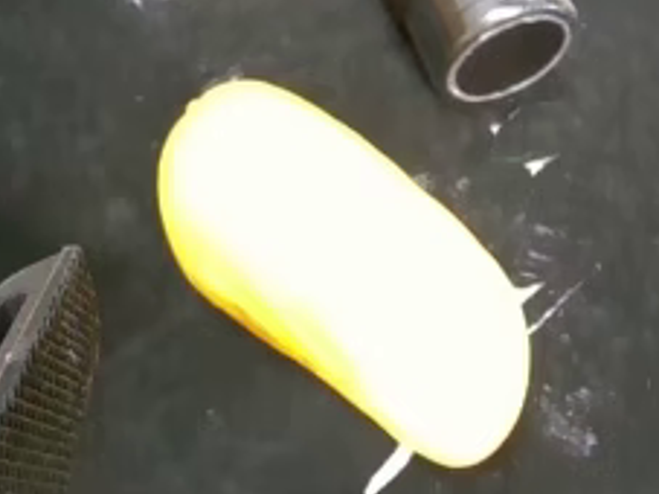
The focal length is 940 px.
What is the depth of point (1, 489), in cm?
9.1
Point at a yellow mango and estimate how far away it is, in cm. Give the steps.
Location: (314, 242)
Opposite edges: (172, 135), (524, 395)
Size in the image = √((524 - 172)² + (395 - 135)²) = 438 px
Physical size ≈ 11.5 cm
Depth = focal length · physical size / size in the image = 940 · 11.5 / 438 = 24.7 cm
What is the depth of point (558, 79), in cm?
32.8
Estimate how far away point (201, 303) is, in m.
0.27
